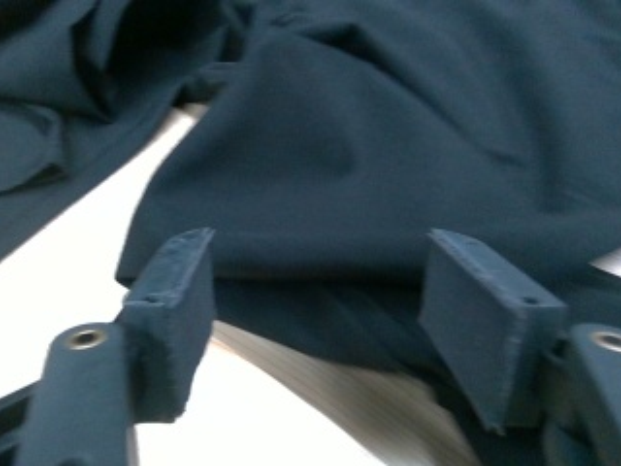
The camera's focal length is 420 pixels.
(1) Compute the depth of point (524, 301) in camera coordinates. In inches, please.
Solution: I'd say 3.1 in.
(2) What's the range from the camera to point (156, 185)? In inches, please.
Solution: 10.8 in, roughly.
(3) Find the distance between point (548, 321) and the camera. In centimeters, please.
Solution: It's roughly 7.7 cm from the lens.
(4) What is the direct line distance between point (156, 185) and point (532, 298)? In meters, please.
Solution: The distance is about 0.245 m.
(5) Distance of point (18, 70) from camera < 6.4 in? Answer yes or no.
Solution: No
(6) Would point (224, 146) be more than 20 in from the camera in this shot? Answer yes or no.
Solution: No
